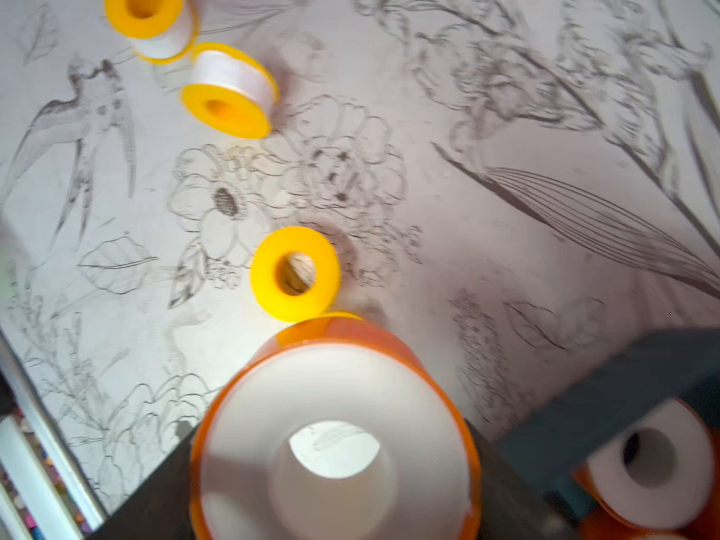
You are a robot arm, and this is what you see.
camera depth of the spot at (267, 212): 22 centimeters
the spot at (30, 105) to the spot at (497, 191) dist: 37 centimeters
estimated depth of the spot at (30, 105): 22 centimeters
farther from lens, the spot at (206, 485) or the spot at (249, 52): The spot at (249, 52)
the spot at (164, 343) depth estimate: 21 centimeters
depth to the spot at (497, 191): 23 centimeters
depth at the spot at (161, 222): 22 centimeters
